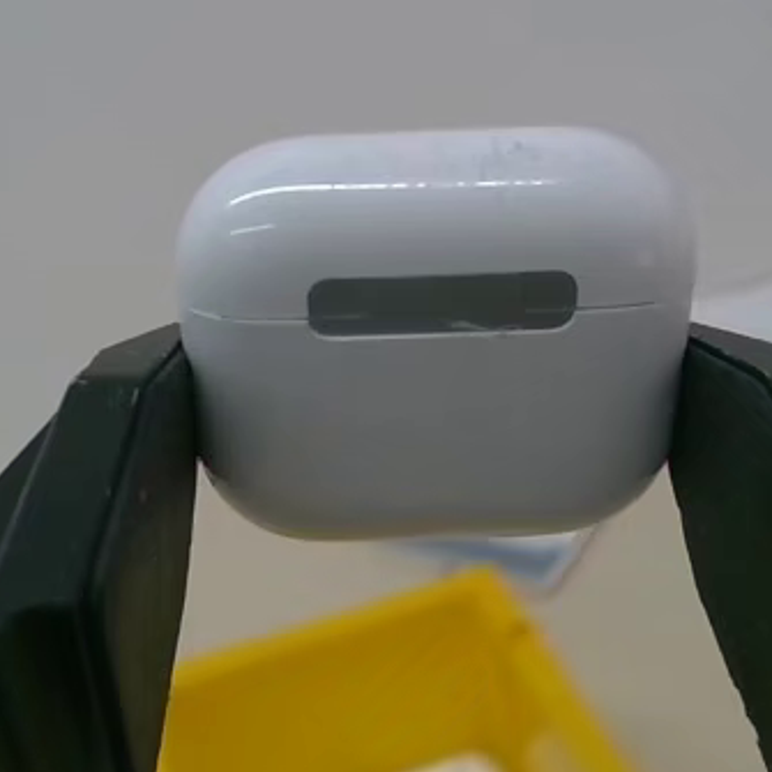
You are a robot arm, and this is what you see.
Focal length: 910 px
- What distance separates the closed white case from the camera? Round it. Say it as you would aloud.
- nine centimetres
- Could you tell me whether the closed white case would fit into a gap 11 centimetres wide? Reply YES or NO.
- YES
